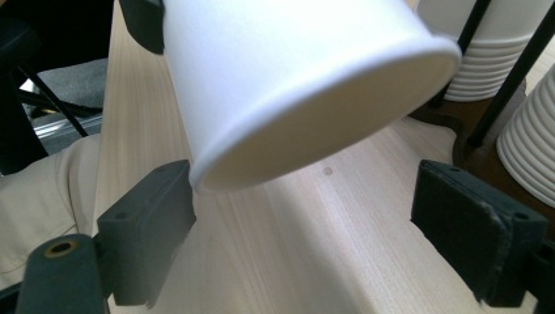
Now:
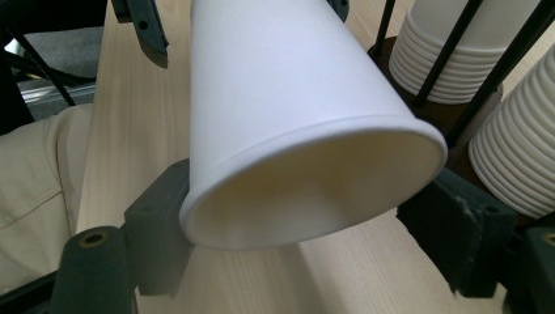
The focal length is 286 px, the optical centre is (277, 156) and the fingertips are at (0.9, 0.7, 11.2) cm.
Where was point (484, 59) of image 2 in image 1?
[507, 50]
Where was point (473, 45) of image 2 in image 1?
[491, 37]
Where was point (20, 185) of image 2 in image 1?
[34, 221]
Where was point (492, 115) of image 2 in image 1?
[522, 109]
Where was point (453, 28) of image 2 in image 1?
[466, 23]
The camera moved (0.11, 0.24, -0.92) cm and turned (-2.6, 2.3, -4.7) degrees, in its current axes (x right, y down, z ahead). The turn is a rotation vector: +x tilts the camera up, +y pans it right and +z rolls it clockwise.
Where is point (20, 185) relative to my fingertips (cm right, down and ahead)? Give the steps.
Same point in image 1: (34, 221)
Lens distortion: small
Corrected for the turn = (34, 221) rotated by (2.6, -2.3, 4.7) degrees = (11, 189)
Parallax in x = 11 - 20 = -9 px, too small to triangulate
Estimated depth ≈ 24.6 cm
Right of the camera ≈ -22.4 cm
Down from the camera ≈ 2.5 cm
Offset = (right, down, depth) - fingertips = (-22.4, 2.5, 24.6) - (0.9, 0.7, 11.2) = (-23.3, 1.8, 13.4) cm
Between the fingers? no
